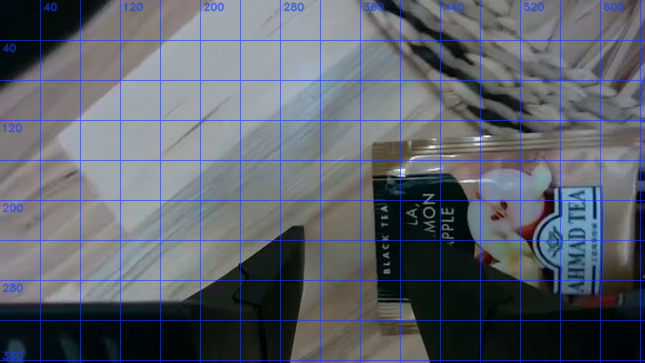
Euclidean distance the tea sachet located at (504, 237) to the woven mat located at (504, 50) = 5.8 centimetres
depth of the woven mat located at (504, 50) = 10.0 centimetres
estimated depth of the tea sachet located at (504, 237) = 10.2 centimetres
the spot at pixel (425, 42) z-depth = 10.3 centimetres
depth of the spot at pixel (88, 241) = 11.5 centimetres
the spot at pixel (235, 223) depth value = 11.2 centimetres
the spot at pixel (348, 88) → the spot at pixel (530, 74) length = 5.7 centimetres
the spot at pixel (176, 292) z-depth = 11.4 centimetres
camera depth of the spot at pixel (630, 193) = 9.9 centimetres
